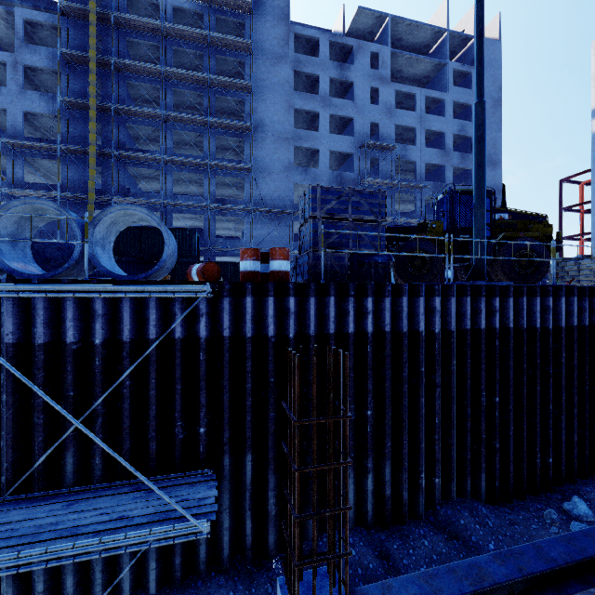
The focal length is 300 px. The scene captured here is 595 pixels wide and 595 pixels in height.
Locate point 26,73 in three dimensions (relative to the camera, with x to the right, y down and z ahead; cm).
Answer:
(-2497, -2060, 2741)

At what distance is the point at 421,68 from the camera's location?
122 feet

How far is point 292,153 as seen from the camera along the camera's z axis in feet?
103

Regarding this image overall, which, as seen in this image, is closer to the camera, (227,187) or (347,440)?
(347,440)

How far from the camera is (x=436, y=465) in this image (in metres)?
7.96

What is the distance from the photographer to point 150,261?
939 inches

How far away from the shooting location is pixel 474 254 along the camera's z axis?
9.37 meters

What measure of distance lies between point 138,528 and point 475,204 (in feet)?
37.7

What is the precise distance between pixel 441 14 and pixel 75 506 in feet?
182

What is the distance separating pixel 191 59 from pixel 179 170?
41.1 feet

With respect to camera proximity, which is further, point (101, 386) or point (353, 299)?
point (353, 299)

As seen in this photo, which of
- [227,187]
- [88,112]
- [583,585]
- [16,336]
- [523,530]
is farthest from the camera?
[227,187]

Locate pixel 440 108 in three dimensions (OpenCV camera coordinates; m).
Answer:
(18.02, -23.89, 37.56)

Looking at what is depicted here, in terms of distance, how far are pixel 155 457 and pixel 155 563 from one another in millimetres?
2232

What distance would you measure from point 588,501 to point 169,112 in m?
35.2

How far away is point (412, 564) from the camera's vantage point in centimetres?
683

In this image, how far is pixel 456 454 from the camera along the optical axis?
8.29m

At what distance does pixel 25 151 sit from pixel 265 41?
2492 centimetres

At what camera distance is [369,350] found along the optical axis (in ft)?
24.5

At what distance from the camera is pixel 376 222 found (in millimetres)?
8648

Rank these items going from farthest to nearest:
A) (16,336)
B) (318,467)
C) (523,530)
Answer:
1. (523,530)
2. (16,336)
3. (318,467)

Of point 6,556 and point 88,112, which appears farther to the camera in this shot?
point 88,112

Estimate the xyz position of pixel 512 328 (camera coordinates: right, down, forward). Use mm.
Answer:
(6211, 899, 8586)
